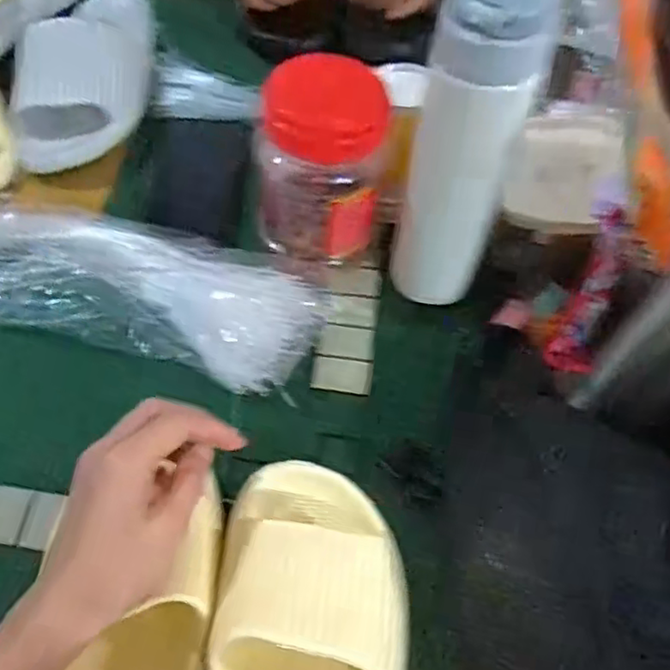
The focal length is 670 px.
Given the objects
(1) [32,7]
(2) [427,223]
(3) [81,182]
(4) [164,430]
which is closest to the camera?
(4) [164,430]

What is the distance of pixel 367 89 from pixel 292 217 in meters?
0.104

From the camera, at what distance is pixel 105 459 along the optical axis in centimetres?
31.6

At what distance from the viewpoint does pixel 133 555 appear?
0.309 m

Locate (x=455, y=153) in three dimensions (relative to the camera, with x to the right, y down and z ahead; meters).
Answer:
(0.073, -0.110, 0.448)

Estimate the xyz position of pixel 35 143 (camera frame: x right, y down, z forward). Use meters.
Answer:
(-0.258, -0.162, 0.575)

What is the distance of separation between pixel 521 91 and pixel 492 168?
0.156ft

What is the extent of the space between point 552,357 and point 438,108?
200mm

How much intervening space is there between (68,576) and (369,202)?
338 mm

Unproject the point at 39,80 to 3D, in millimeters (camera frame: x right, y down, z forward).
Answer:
(-267, -226, 610)

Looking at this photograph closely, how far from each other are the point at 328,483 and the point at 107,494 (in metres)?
0.150

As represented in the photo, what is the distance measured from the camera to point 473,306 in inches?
22.33

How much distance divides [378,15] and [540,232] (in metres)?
0.337

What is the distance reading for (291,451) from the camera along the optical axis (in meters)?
0.454

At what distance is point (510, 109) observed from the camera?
1.389ft

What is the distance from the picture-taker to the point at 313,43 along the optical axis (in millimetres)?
740

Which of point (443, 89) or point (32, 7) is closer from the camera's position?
point (443, 89)

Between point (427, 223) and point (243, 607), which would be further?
point (427, 223)

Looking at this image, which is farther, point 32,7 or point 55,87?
point 32,7

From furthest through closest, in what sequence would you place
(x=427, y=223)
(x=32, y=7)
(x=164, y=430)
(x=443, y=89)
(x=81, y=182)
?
1. (x=32, y=7)
2. (x=81, y=182)
3. (x=427, y=223)
4. (x=443, y=89)
5. (x=164, y=430)

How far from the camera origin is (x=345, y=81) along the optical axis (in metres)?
0.471

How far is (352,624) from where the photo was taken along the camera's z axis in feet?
1.140

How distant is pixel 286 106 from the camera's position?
0.469 m
